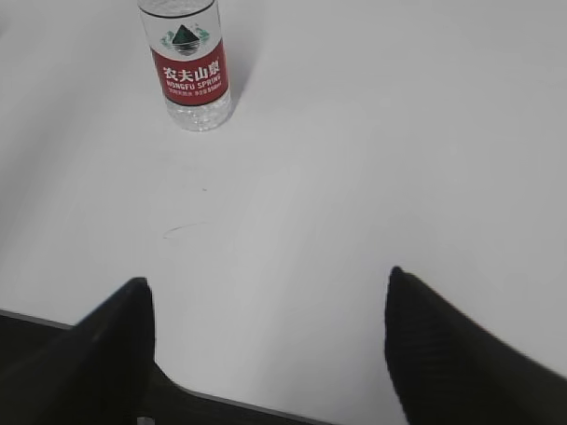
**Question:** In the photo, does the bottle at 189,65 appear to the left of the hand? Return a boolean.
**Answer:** True

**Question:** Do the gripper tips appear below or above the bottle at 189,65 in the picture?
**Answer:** Below.

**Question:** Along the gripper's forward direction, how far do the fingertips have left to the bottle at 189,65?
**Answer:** About 298 mm.

